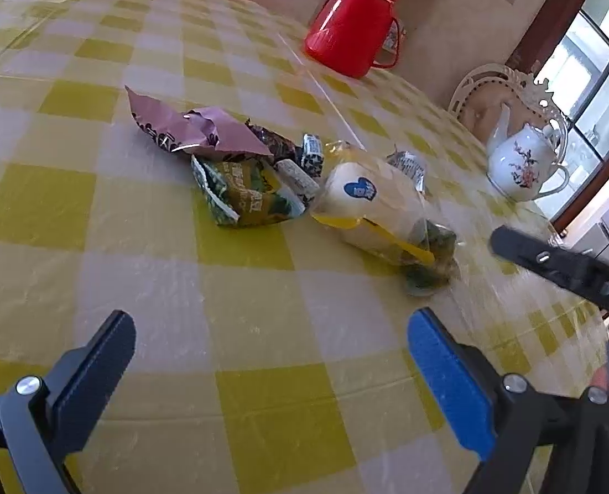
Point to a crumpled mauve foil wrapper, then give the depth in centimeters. (185, 128), 19.2cm
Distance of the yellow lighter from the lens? Not in this picture.
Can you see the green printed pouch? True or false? True.
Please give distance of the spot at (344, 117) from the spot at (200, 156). 27.2cm.
